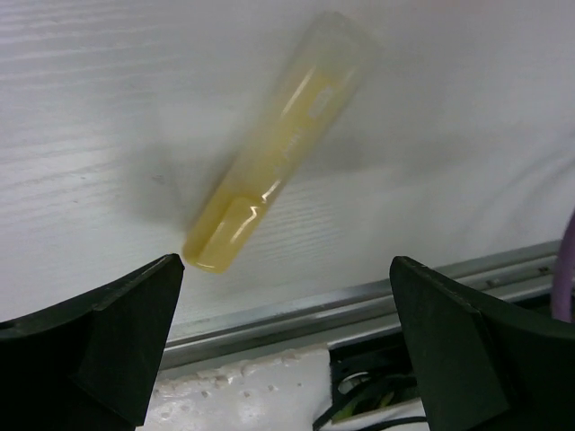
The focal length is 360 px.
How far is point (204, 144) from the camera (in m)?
0.136
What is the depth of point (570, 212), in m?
0.207
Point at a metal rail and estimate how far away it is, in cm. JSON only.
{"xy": [359, 305], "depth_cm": 22.2}
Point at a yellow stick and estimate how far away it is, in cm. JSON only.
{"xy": [283, 144], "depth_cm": 14.1}
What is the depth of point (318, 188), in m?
0.159
